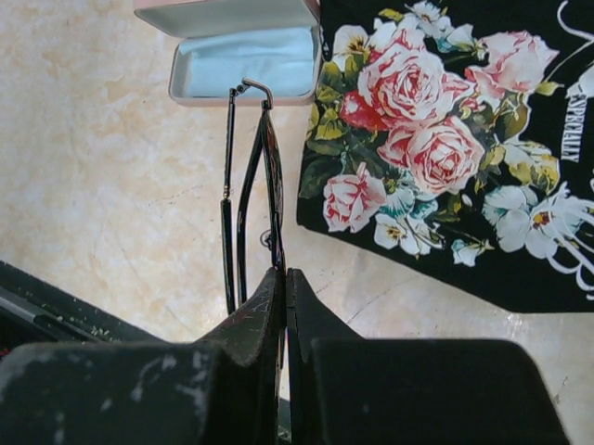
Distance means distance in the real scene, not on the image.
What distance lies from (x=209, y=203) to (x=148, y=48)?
20.4cm

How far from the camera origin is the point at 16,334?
42.6 centimetres

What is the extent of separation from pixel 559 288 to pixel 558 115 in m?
0.12

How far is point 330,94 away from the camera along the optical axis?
305 millimetres

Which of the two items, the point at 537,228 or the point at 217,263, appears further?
the point at 217,263

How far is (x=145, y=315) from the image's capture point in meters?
0.38

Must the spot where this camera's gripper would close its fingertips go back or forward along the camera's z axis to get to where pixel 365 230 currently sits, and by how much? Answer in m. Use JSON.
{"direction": "forward", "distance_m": 0.140}

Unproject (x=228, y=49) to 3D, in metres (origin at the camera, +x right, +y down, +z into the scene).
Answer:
(-0.068, -0.177, 0.363)

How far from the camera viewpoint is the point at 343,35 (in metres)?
0.29

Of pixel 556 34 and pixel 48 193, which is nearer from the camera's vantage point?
pixel 556 34

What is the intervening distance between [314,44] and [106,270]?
0.32 metres

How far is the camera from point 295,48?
1.113 ft

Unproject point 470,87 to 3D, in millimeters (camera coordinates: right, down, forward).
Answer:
(129, -103, 268)

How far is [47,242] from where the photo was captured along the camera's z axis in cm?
43.5

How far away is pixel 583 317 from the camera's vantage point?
25.7 cm

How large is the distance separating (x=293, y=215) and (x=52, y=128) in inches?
13.52

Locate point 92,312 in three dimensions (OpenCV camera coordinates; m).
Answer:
(-0.236, 0.101, 0.416)

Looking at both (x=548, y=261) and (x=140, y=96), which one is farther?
(x=140, y=96)

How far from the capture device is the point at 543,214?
25.6 cm

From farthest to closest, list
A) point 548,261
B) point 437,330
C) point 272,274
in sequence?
point 437,330, point 548,261, point 272,274

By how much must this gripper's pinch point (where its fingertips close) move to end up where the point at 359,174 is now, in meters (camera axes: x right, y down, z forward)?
(0.056, -0.062, 0.152)

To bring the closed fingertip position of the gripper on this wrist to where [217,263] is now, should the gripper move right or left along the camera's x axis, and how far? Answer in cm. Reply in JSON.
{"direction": "left", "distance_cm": 7.4}

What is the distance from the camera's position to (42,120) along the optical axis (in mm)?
459

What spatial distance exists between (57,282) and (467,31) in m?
0.49

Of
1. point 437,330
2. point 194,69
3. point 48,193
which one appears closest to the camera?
point 437,330

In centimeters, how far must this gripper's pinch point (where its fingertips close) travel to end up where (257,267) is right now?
19.8
